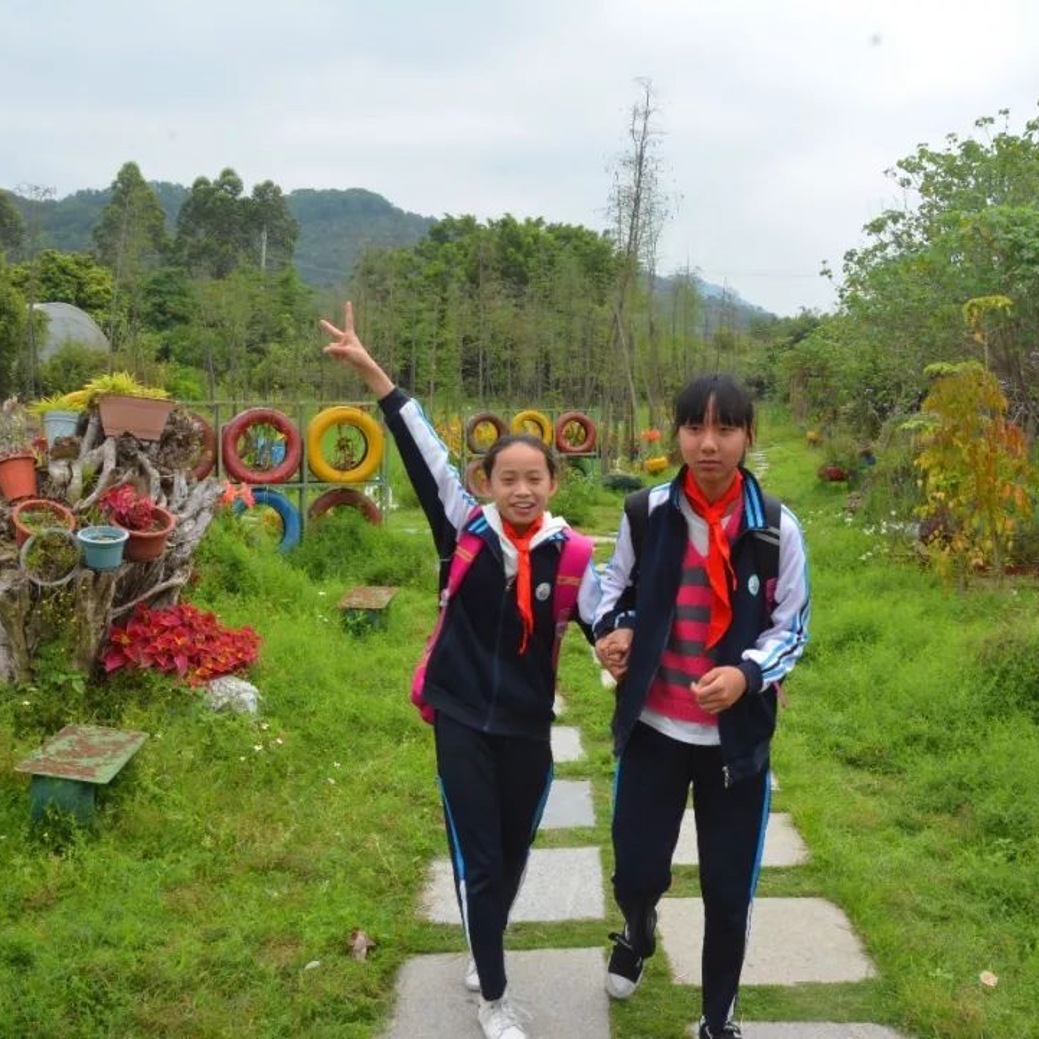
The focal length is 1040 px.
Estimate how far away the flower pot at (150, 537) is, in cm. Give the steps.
Edges: (160, 506), (138, 562)
Actual size ≈ 25.3 cm
Size in pixels = √((160 − 138)² + (562 − 506)²) = 60 px
Distance from the camera = focal length × actual size / size in pixels = 1040 × 25.3 / 60 = 438.5 cm
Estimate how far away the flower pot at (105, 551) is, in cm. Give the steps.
Edges: (75, 538), (128, 538)
Actual size ≈ 21.1 cm
Size in pixels = 128 − 75 = 53 px
Distance from the camera = focal length × actual size / size in pixels = 1040 × 21.1 / 53 = 414.0 cm
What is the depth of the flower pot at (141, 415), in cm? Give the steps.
Edges: (97, 410), (169, 418)
Actual size ≈ 36.1 cm
Size in pixels = √((169 − 97)² + (418 − 410)²) = 72 px
Distance from the camera = focal length × actual size / size in pixels = 1040 × 36.1 / 72 = 521.4 cm
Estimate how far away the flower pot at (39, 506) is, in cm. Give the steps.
Edges: (12, 525), (71, 508)
Actual size ≈ 24.9 cm
Size in pixels = √((71 − 12)² + (525 − 508)²) = 61 px
Distance from the camera = focal length × actual size / size in pixels = 1040 × 24.9 / 61 = 424.5 cm
